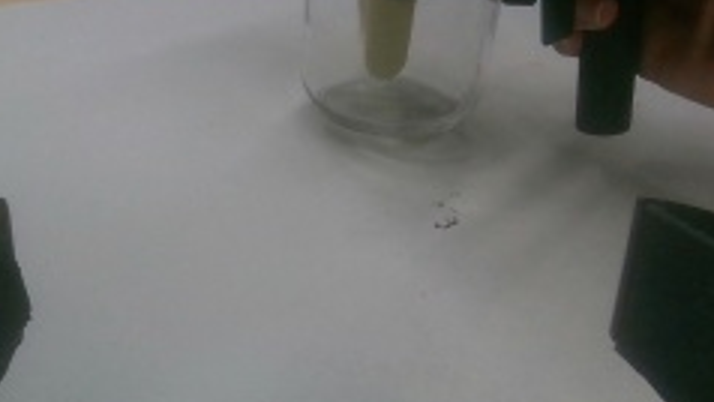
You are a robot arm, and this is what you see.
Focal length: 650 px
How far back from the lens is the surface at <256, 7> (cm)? 45.0 centimeters.
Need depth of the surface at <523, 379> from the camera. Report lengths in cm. 20.8 centimeters.
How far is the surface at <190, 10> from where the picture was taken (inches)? 16.6 inches.
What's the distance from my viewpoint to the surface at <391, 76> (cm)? 28.2 centimeters.
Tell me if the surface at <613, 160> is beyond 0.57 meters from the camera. No.
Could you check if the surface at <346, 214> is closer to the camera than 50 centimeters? Yes.
